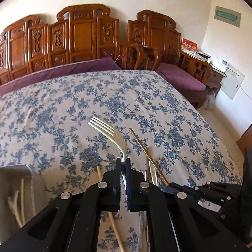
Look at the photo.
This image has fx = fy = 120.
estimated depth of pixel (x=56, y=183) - 19 cm.
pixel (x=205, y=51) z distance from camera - 130 cm.
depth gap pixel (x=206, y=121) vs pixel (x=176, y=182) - 98 cm.
